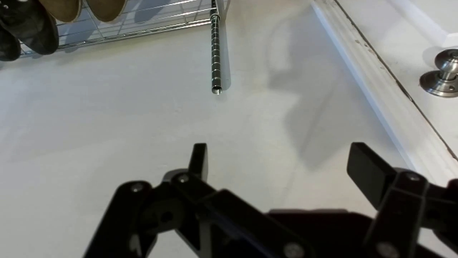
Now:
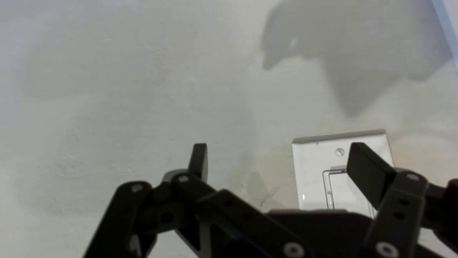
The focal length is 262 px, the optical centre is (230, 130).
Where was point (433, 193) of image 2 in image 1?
on the gripper
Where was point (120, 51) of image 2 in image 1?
hidden
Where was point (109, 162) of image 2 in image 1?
out of view
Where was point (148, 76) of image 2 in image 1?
hidden
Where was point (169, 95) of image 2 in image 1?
hidden
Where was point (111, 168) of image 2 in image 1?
out of view
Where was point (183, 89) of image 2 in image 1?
hidden
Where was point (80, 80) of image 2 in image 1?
hidden
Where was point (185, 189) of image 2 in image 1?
on the gripper
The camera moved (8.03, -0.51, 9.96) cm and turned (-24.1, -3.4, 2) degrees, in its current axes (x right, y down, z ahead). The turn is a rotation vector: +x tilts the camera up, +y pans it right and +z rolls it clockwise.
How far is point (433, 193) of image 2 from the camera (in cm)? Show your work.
In image 1: it moves with the camera, so can't triangulate
Estimated depth ~ 11.3 cm
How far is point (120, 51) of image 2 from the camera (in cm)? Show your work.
In image 1: hidden, so can't triangulate
Estimated depth ~ 33.3 cm
